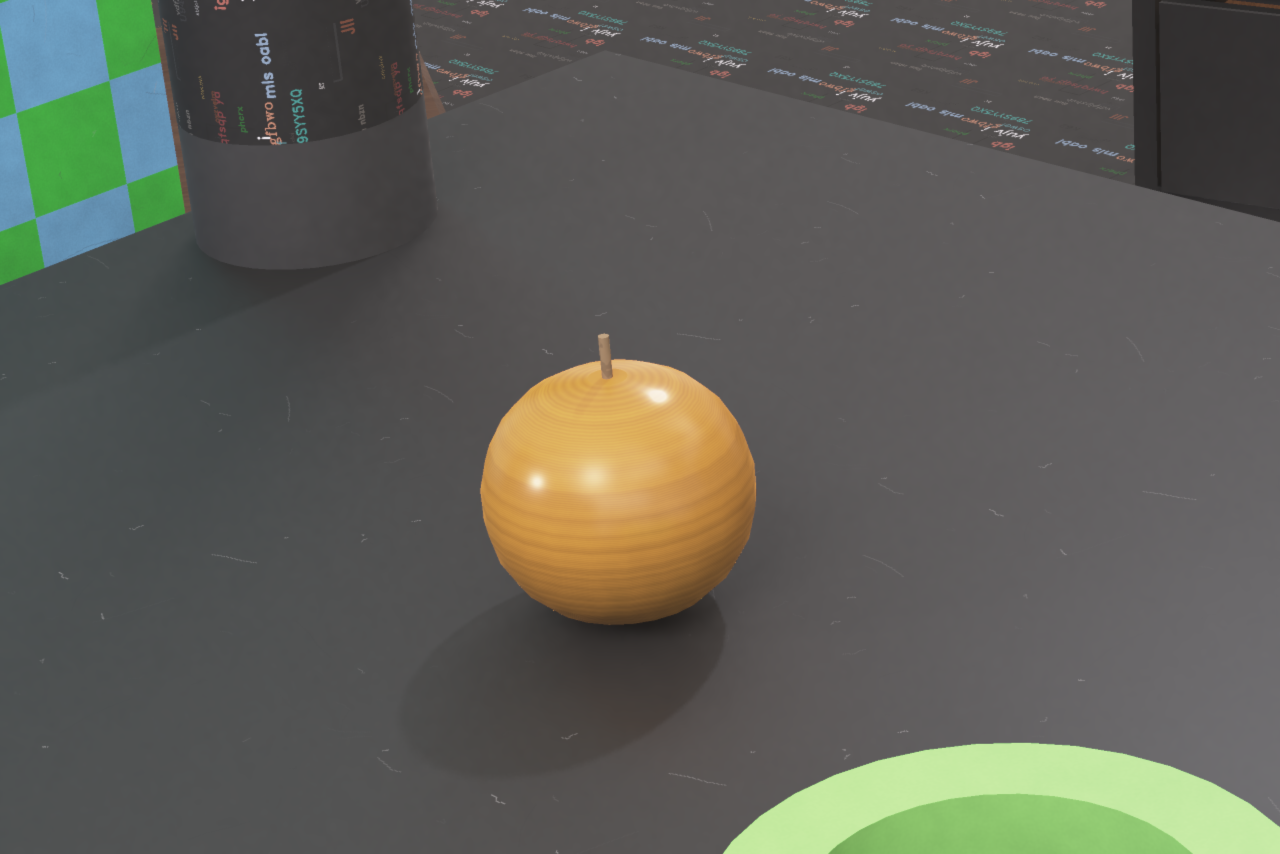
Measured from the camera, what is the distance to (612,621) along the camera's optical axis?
693 mm

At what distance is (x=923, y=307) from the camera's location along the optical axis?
0.856 metres

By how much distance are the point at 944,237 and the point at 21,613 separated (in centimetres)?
30.6

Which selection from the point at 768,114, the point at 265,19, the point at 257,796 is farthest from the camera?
the point at 768,114

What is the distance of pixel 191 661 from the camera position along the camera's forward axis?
0.708m

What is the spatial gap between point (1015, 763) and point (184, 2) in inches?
16.20

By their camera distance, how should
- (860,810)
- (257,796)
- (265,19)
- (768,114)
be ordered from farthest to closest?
(768,114) → (265,19) → (257,796) → (860,810)

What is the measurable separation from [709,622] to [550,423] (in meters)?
0.062

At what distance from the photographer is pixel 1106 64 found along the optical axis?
334.5cm

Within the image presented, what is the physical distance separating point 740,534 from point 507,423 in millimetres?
59

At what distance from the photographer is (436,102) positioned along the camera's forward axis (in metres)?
2.028

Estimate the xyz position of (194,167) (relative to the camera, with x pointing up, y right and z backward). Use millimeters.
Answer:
(79, -135, -925)

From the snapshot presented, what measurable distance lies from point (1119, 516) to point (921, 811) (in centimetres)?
17.0

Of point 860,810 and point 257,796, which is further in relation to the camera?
point 257,796

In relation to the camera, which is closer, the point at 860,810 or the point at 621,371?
the point at 860,810

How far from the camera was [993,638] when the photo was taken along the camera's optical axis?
68.6 centimetres

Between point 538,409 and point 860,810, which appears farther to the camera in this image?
point 538,409

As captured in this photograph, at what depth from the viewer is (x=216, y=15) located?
0.890 meters

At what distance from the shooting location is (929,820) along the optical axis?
1.922 feet

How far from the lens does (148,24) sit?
1.312m

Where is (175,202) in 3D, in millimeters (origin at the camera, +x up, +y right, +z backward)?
(99, -205, -1346)

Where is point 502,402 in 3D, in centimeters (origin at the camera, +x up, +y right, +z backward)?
(0.7, -3.7, -82.2)

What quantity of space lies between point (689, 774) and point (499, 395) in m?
0.204
